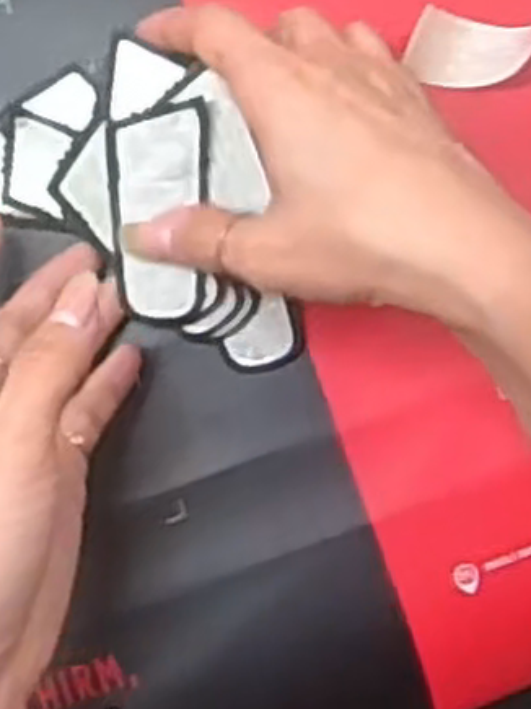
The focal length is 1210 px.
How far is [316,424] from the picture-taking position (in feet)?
1.392

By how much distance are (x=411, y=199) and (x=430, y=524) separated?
13.6cm

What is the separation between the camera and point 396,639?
0.421m

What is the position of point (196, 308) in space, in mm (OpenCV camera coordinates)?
(-23, -16, 413)

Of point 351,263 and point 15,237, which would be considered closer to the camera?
point 351,263

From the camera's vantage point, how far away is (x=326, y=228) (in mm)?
343

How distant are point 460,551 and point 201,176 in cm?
15.7

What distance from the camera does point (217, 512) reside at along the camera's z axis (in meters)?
0.421

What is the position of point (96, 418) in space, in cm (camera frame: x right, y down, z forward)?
(-5.5, 2.1, 40.3)

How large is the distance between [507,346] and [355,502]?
11.2 cm

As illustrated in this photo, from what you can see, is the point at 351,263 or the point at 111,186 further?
the point at 111,186

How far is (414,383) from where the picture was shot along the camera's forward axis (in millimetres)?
425

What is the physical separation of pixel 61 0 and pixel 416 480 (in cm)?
21.2

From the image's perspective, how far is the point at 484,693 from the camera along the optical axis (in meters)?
0.427

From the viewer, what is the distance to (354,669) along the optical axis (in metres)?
0.426

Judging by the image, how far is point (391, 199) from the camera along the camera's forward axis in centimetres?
33.6

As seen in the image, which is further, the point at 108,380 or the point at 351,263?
the point at 108,380

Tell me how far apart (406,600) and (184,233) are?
0.147 m

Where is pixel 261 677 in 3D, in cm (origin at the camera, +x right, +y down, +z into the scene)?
(-0.1, 11.1, 42.3)

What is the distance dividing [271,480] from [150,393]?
0.169 feet

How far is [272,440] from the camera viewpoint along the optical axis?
1.393 ft
